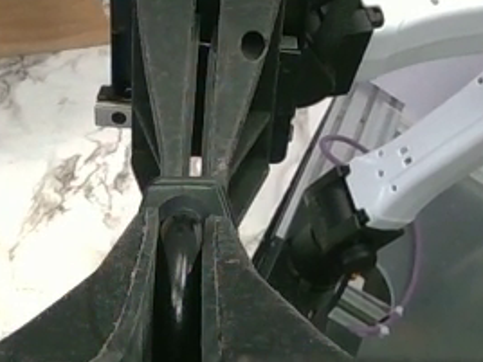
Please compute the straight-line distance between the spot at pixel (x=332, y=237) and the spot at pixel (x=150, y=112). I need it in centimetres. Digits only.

42.5

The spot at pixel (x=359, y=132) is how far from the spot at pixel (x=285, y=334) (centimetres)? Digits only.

83.1

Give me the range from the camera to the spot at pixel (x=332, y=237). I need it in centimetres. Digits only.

64.7

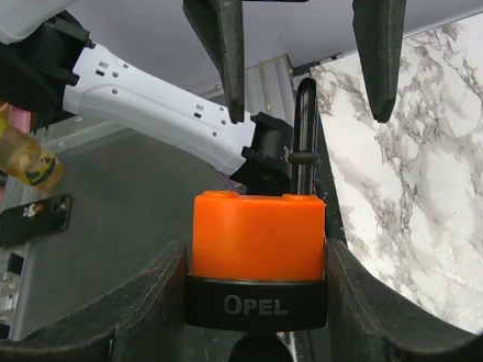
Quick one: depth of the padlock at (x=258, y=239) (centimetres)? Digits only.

12.7

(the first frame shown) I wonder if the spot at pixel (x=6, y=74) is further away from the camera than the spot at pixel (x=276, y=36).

yes

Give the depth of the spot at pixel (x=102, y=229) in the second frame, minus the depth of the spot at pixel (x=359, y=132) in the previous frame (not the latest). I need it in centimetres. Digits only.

-18.0

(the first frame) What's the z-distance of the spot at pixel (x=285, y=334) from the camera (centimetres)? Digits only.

8.7

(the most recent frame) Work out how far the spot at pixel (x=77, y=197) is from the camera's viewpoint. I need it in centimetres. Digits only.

78.5

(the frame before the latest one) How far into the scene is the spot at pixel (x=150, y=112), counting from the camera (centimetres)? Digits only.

24.5

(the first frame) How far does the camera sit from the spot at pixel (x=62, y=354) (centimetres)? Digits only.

7.8

